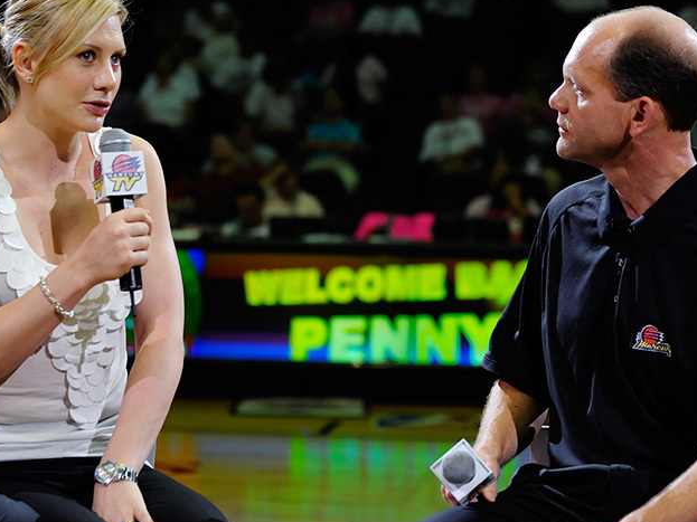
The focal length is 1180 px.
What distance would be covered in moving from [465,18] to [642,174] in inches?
310

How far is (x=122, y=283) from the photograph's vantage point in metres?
2.11

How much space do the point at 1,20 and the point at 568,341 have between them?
50.5 inches

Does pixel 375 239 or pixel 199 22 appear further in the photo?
pixel 199 22

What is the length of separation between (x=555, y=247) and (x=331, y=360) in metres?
3.83

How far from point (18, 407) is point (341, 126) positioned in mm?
7074

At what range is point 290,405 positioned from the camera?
20.2 ft

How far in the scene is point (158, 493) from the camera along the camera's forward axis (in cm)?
216

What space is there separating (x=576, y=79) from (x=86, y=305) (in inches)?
40.1

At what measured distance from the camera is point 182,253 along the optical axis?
628 centimetres

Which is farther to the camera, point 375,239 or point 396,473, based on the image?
point 375,239

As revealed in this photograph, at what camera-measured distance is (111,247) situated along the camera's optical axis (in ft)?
6.57

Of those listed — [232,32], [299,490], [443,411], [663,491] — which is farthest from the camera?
[232,32]

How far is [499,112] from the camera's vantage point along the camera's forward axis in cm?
908

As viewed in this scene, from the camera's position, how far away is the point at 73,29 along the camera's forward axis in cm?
216

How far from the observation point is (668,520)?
1.98 m

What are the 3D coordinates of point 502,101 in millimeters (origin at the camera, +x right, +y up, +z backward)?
(1197, 1240, -9154)

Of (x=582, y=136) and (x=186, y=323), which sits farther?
(x=186, y=323)

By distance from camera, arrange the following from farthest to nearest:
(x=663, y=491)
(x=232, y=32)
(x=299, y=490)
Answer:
(x=232, y=32)
(x=299, y=490)
(x=663, y=491)

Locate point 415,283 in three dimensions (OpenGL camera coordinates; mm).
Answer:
(348, -116, -6122)

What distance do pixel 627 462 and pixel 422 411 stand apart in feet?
13.0

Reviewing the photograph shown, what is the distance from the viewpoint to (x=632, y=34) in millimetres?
2158

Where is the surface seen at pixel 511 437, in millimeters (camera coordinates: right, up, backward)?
(327, -353, -2363)
